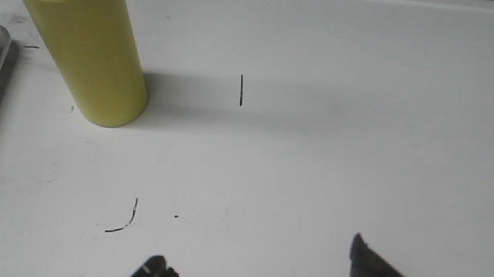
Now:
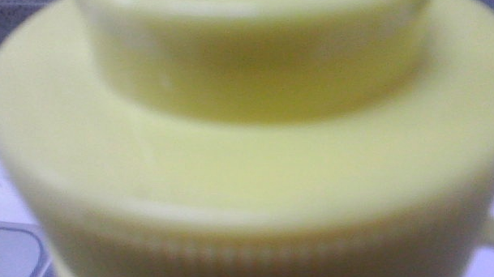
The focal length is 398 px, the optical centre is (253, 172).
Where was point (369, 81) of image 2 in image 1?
out of view
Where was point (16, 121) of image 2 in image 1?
out of view
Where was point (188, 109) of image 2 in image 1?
out of view
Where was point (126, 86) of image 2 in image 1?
out of view
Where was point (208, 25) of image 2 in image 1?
out of view
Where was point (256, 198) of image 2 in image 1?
out of view
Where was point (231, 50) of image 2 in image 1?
out of view
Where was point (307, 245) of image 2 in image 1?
out of view
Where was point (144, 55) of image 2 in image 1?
out of view
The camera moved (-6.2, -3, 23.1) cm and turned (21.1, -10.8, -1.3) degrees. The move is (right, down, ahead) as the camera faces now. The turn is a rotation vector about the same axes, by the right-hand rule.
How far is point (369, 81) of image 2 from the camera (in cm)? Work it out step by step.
In image 1: out of view, so can't triangulate
Depth ≈ 7.7 cm
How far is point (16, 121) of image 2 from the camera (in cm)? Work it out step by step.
In image 1: out of view, so can't triangulate
Depth ≈ 7.9 cm
